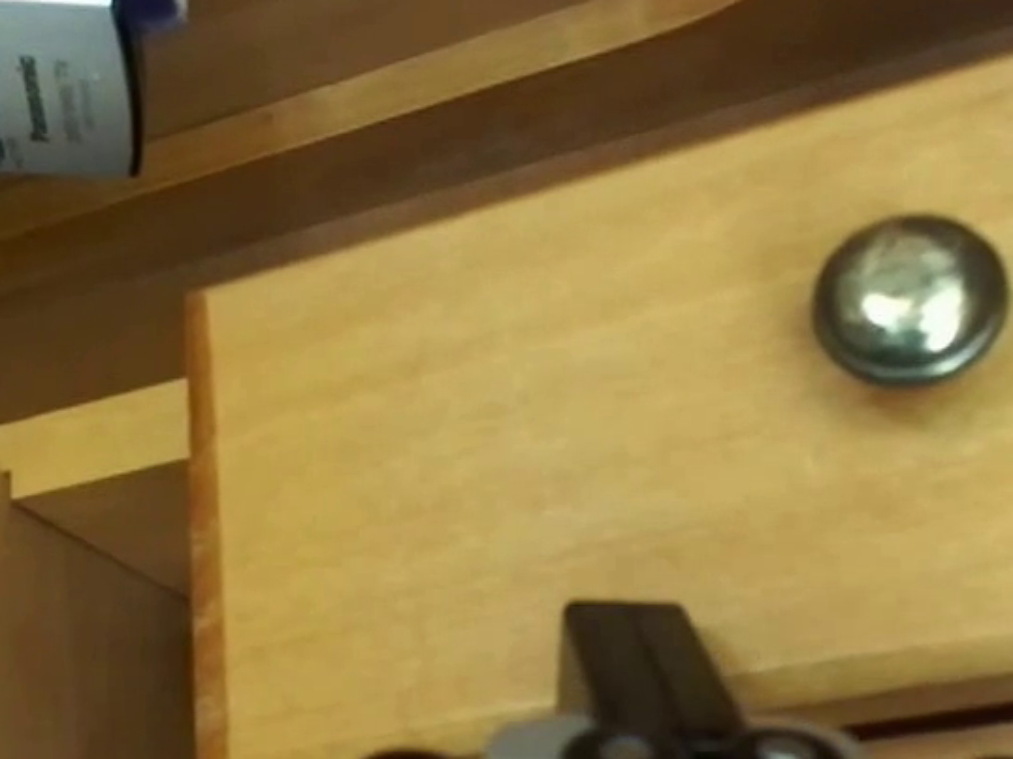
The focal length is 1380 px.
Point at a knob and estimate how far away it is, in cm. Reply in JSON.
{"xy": [914, 283], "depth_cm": 16.6}
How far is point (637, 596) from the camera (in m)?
0.177
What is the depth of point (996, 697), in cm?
16.6
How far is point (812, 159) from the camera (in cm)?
18.9
